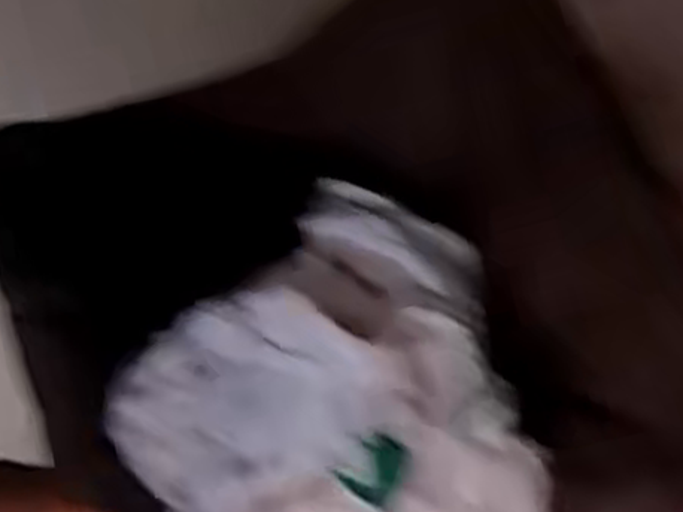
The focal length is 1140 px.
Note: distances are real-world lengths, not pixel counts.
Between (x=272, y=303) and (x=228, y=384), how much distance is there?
0.111 metres

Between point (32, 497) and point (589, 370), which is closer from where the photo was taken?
point (32, 497)

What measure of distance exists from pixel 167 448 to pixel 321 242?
8.73 inches

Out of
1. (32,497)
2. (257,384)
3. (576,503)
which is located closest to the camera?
(32,497)

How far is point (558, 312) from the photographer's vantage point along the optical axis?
2.854 ft

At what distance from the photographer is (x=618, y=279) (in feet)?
2.720

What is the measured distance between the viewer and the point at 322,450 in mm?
895

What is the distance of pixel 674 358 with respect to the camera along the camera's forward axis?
808 mm

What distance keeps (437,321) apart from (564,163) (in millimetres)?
160

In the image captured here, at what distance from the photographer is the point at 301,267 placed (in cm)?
92.2

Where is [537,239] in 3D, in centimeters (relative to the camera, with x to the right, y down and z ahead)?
(14.8, -1.3, 87.5)

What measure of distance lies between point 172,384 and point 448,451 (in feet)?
0.841

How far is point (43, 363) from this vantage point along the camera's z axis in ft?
3.294

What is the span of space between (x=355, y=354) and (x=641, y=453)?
218 millimetres

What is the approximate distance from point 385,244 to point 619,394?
8.64 inches

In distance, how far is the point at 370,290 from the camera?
937 millimetres

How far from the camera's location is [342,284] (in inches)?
36.08

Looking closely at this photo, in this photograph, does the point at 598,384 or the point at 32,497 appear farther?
the point at 598,384

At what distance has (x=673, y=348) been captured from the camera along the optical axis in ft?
2.651

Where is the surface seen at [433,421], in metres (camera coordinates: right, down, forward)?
(0.068, 0.124, 0.875)

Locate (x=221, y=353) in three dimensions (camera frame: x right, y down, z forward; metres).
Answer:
(-0.100, 0.079, 0.943)

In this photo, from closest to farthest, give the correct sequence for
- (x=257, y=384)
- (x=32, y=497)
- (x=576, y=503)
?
(x=32, y=497)
(x=576, y=503)
(x=257, y=384)
